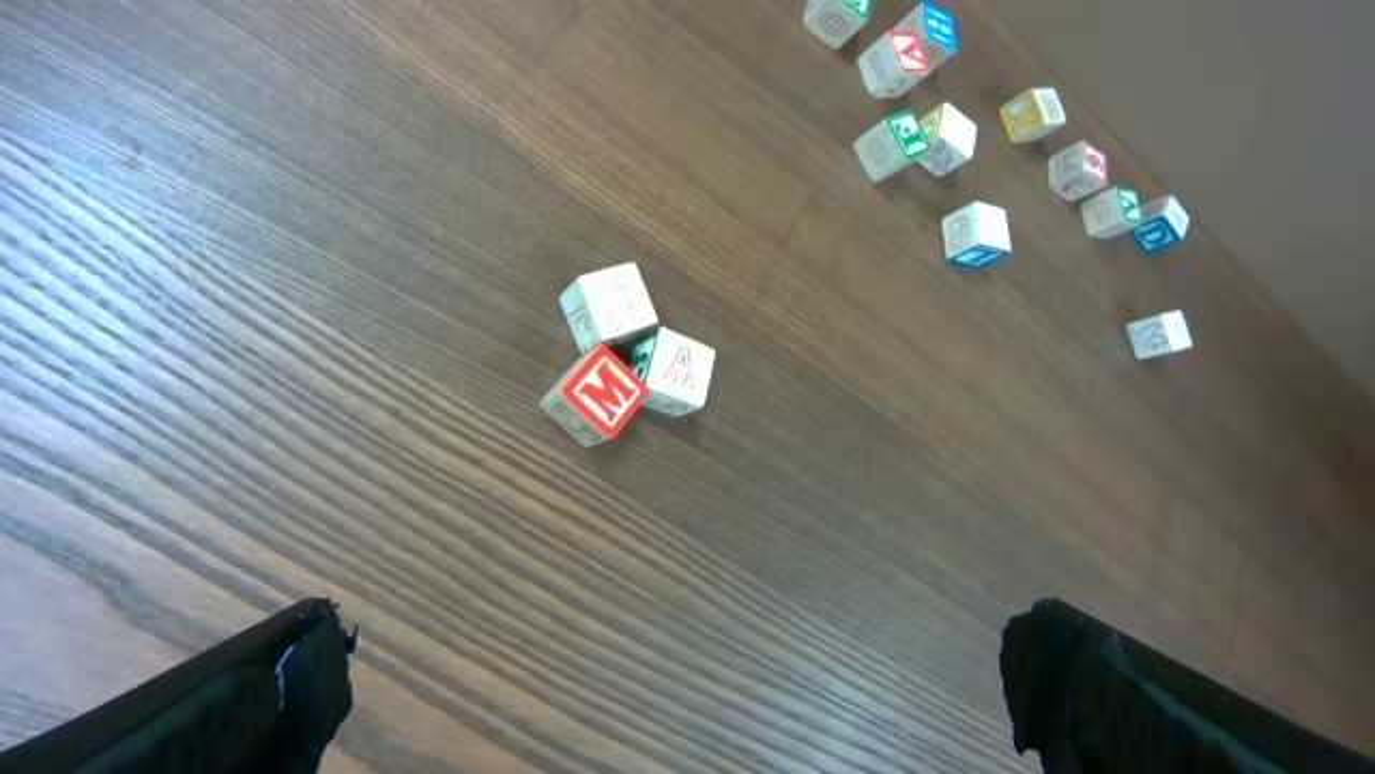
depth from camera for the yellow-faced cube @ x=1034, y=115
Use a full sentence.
The range from the camera to the yellow-faced cube @ x=1034, y=115 is 505 mm.

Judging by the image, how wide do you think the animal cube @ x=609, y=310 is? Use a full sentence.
The animal cube @ x=609, y=310 is roughly 38 mm across.

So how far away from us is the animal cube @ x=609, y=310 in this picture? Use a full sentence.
The animal cube @ x=609, y=310 is at a depth of 302 mm.

